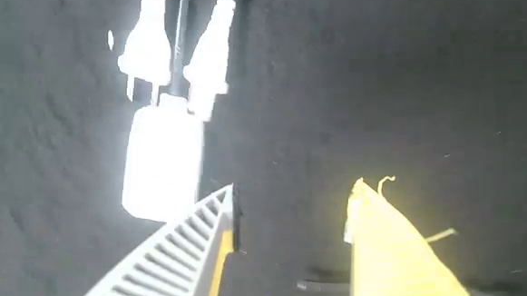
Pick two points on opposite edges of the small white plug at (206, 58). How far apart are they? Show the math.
Actual size: about 4.8 cm
Endpoints: (201, 119), (211, 15)
Size in the image = sqrt((211 - 201)^2 + (119 - 15)^2) = 104 px
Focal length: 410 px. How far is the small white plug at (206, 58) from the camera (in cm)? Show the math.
Depth = focal length * actual size / size in the image = 410 * 4.8 / 104 = 18.9 cm
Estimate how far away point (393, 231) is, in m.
0.107
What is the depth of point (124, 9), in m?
0.195
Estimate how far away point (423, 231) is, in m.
0.203
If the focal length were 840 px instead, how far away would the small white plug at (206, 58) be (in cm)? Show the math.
Depth = focal length * actual size / size in the image = 840 * 4.8 / 104 = 38.8 cm
